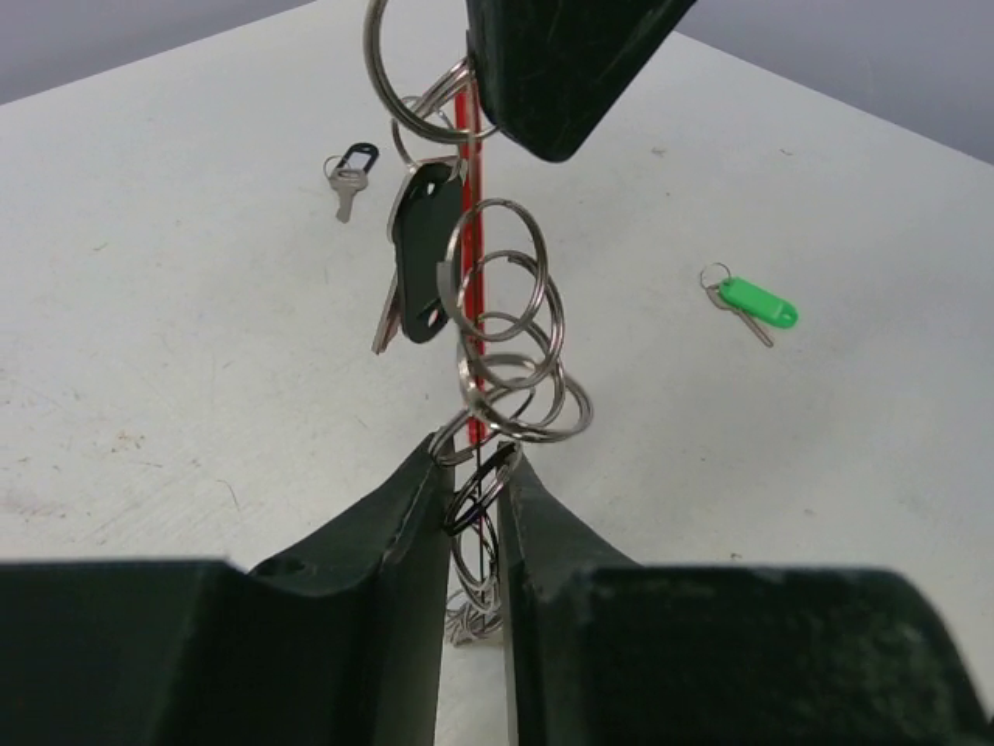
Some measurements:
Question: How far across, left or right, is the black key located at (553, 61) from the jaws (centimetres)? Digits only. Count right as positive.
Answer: 1.3

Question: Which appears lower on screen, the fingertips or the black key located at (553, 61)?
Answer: the fingertips

